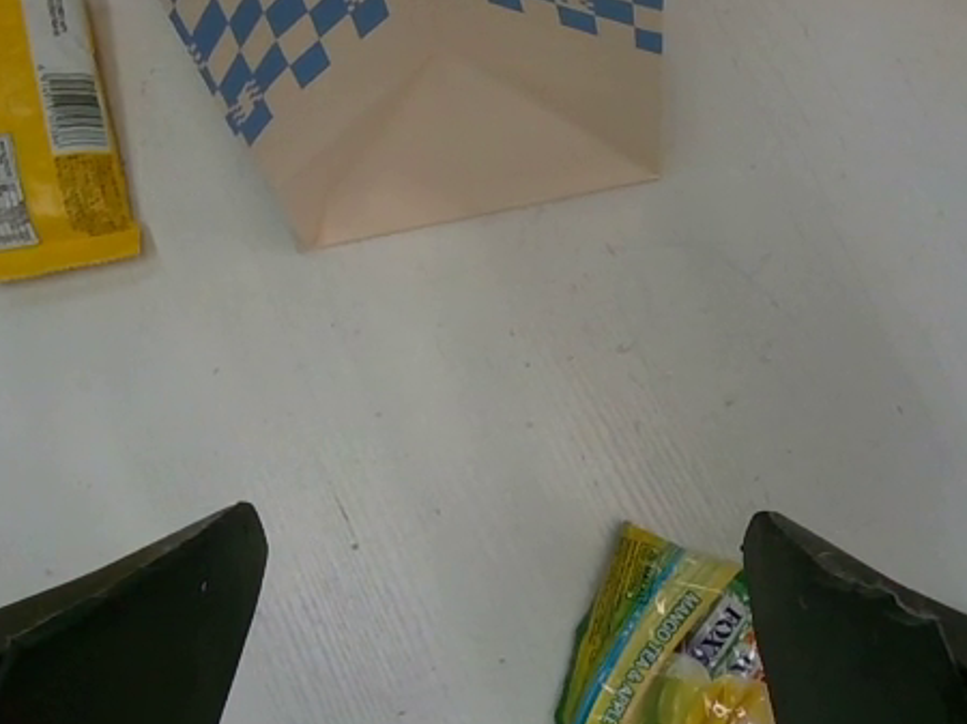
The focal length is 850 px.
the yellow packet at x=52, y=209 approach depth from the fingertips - 0.194 metres
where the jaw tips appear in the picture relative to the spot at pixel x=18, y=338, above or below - Below
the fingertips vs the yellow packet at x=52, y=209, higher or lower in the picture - Lower
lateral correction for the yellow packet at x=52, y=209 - Left 0.186 metres
